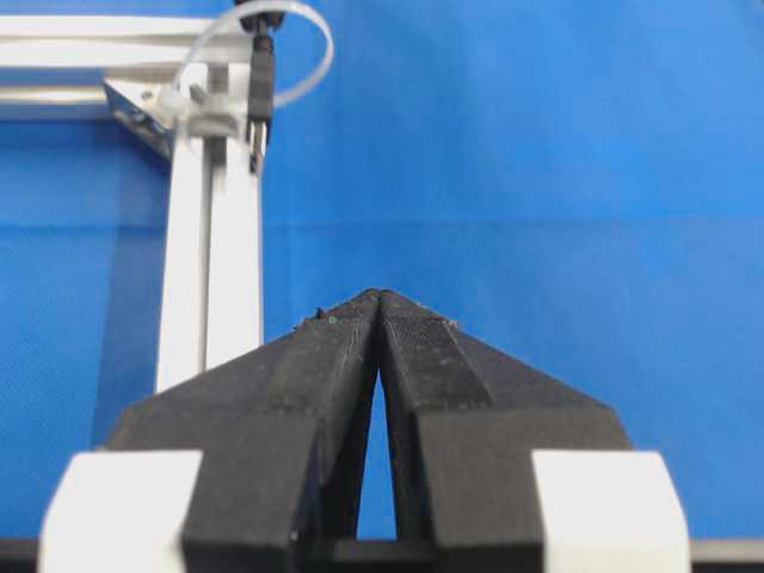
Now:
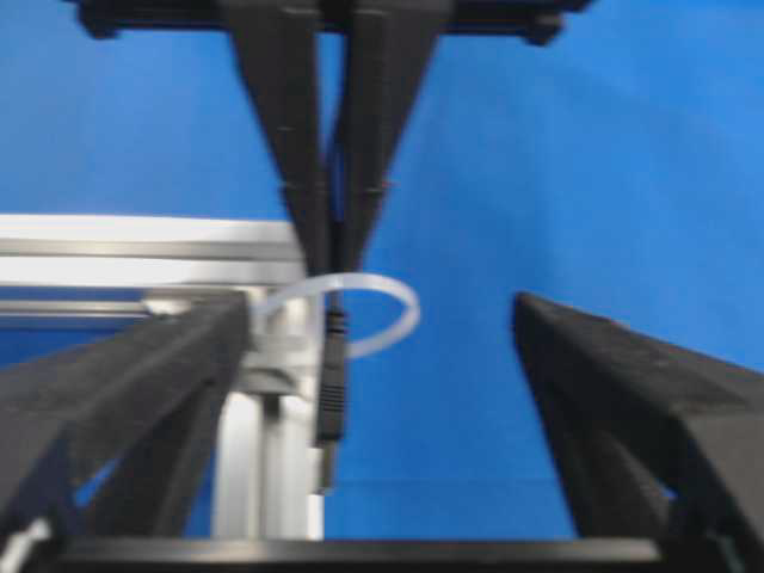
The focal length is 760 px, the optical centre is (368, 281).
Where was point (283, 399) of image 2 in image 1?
[225, 144]
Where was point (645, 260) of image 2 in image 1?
[545, 73]
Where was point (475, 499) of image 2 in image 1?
[394, 237]
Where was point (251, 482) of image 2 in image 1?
[198, 199]
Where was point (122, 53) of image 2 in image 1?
out of view
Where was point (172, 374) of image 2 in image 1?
on the gripper
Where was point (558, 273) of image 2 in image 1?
[469, 82]
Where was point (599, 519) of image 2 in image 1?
on the gripper
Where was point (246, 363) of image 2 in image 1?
[192, 112]
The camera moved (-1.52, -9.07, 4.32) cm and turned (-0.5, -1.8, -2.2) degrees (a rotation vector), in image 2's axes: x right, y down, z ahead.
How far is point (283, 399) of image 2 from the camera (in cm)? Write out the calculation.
In image 1: (225, 144)
Lens distortion: small
With the camera's turn undone = (225, 144) rotated by (0.5, 1.8, 2.2) degrees = (255, 133)
Shift in y = 133 - 399 = -266 px
Pixels from centre = 133 - 281 = -148 px
Depth = (focal length · move down - pixels from centre · move ahead) / shift = (760 · (-9.07) - (-148) · 4.32) / (-266) = (-6893.2 - (-639.36)) / (-266) = -6253.84 / (-266) = 23.5 cm
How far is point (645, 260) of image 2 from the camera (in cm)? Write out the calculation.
In image 1: (545, 73)
Lens distortion: small
With the camera's turn undone = (545, 73) rotated by (0.5, 1.8, 2.2) degrees = (579, 72)
Shift in y = 72 - 260 = -188 px
Pixels from centre = 72 - 281 = -209 px
Depth = (focal length · move down - pixels from centre · move ahead) / shift = (760 · (-9.07) - (-209) · 4.32) / (-188) = (-6893.2 - (-902.88)) / (-188) = -5990.32 / (-188) = 31.9 cm
